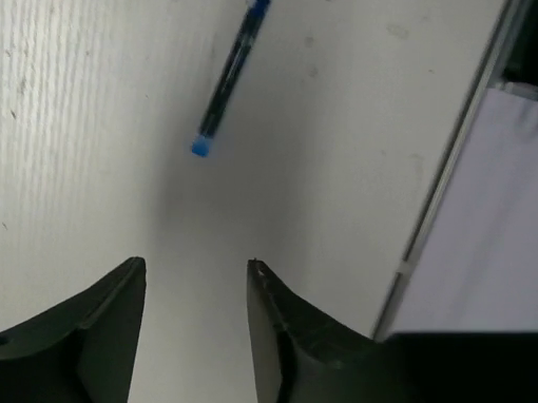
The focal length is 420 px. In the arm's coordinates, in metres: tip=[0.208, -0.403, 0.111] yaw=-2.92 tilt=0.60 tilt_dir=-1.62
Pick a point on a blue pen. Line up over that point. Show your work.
Blue pen: pixel (255, 14)
Where the gripper would land: (171, 201)
Offset right in the picture ≈ 0.044 m
Offset up in the picture ≈ 0.098 m
Picture right, in the arm's axes = (cos(yaw), sin(yaw)) = (cos(-2.92), sin(-2.92)) = (-0.976, -0.220)
Picture up, in the arm's axes = (-sin(yaw), cos(yaw)) = (0.220, -0.976)
Move = offset right × picture right + offset up × picture up = 0.044 × (-0.976, -0.220) + 0.098 × (0.220, -0.976) = (-0.021, -0.105) m
Target = tip + move = (0.208, -0.403) + (-0.021, -0.105) = (0.187, -0.508) m
Length of the move = √((-0.021)² + (-0.105)²) = 0.107 m
Already lined up (within 0.02 m)? 0.107 ≥ 0.02, so no
